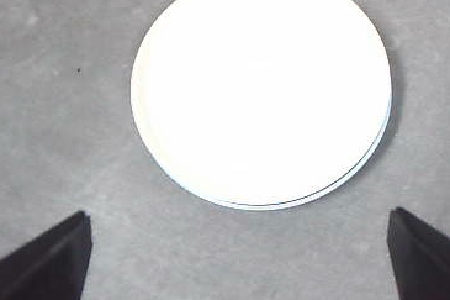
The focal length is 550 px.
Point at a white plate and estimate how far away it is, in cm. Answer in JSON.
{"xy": [261, 87], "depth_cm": 46.0}
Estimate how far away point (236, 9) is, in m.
0.49
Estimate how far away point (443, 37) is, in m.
0.47
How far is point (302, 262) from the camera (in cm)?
39.4
